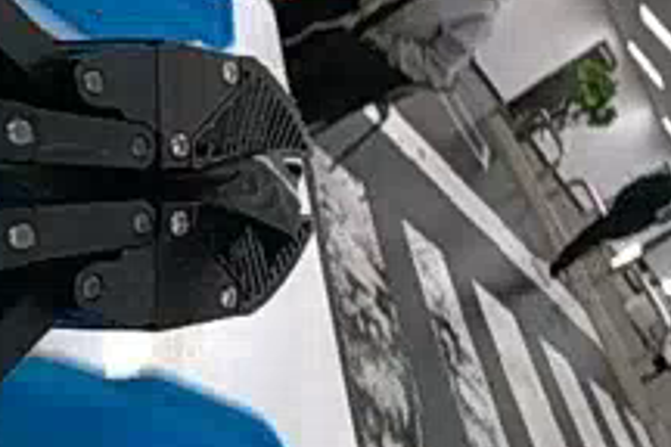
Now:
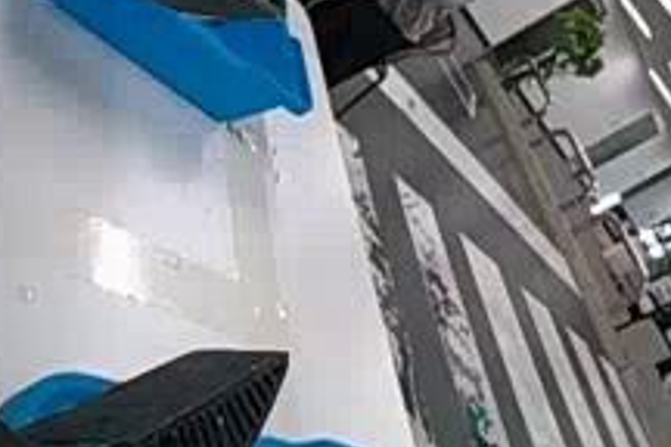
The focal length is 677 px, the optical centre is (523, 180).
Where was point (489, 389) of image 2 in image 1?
[505, 443]
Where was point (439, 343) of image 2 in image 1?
[450, 392]
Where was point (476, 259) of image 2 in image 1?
[490, 308]
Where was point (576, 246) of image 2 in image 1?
[595, 296]
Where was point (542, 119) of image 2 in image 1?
[556, 170]
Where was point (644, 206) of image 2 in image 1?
[666, 257]
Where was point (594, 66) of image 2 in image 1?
[607, 116]
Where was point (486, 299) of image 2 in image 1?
[501, 350]
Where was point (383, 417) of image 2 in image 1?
[315, 405]
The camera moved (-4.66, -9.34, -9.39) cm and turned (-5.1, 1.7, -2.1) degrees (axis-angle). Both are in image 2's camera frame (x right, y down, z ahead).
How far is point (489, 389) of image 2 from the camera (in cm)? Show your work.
In image 1: (505, 443)
Lens distortion: small
Corrected for the turn = (505, 443) rotated by (5.1, -1.7, 2.1) degrees = (477, 375)
Shift in y = 375 - 389 = -14 px
Pixels from centre = 375 - 180 = 195 px
Depth = (focal length × move down - pixels from centre × move ahead) / shift = (677 × (-9.34) - 195 × (-9.39)) / (-14) = (-6323.18 - (-1831.05)) / (-14) = -4492.13 / (-14) = 320.9 cm
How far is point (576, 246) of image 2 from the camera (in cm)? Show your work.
In image 1: (595, 296)
Lens distortion: small
Corrected for the turn = (595, 296) rotated by (5.1, -1.7, 2.1) degrees = (571, 237)
Shift in y = 237 - 246 = -9 px, too small to triangulate
Estimated depth ≈ 782.4 cm
